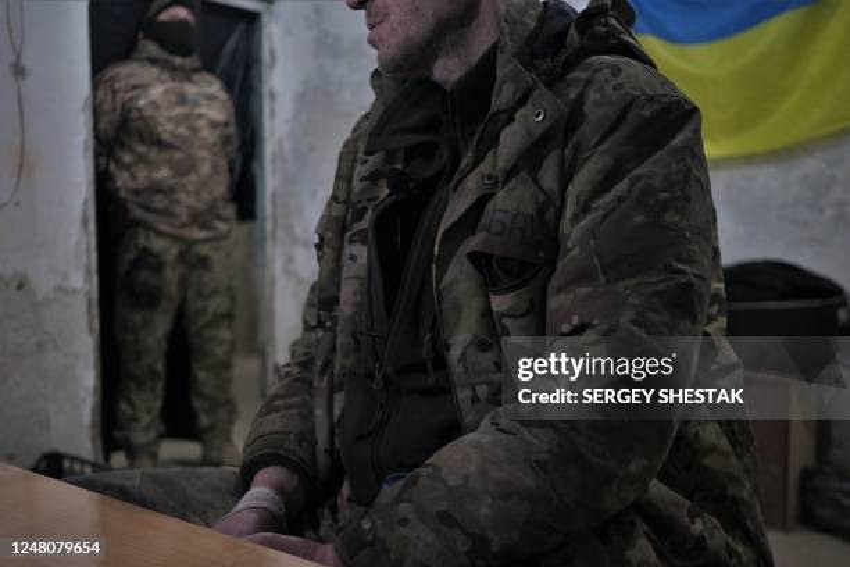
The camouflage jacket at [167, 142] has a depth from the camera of 13.2 feet.
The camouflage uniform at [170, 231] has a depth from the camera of 13.3 feet.
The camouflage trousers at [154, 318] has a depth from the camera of 13.2 feet.
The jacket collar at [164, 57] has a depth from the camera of 13.2 feet.
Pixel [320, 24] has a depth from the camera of 14.5 feet.
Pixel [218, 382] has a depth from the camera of 13.9 feet.
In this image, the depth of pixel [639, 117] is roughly 7.2 feet.
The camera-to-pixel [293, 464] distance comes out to 8.0 feet.
